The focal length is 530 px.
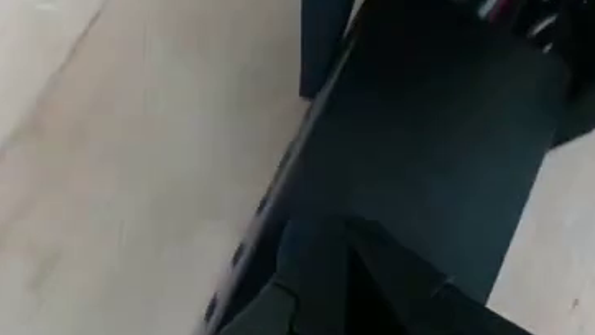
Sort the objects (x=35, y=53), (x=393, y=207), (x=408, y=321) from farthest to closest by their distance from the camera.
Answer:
(x=35, y=53)
(x=393, y=207)
(x=408, y=321)

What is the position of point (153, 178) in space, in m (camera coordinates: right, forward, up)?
(-0.036, 0.134, -0.003)

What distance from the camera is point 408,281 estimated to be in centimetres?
7.5

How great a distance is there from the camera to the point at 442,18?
11.3cm

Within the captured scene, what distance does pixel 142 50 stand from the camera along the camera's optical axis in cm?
13.6

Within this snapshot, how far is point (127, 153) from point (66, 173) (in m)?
0.015

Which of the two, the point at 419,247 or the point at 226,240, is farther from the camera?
the point at 226,240

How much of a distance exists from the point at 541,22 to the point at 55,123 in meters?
0.117

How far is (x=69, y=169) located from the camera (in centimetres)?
13.1

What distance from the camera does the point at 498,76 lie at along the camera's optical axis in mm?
114

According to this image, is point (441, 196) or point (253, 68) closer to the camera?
point (441, 196)

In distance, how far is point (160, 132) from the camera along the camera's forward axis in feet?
0.444

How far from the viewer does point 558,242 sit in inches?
5.93

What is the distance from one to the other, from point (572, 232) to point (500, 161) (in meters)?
0.056

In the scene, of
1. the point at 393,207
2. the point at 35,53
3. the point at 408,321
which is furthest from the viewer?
the point at 35,53

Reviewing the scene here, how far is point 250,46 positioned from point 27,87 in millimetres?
57

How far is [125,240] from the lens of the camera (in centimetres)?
13.2

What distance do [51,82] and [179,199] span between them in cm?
4.3

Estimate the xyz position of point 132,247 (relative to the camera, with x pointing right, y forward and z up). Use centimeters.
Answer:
(-4.1, 13.2, -2.0)

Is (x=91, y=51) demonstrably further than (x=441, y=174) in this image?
Yes

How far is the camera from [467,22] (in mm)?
114

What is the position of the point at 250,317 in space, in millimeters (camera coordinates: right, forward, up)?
(-6, 65, -18)

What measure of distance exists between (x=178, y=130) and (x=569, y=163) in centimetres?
11.0
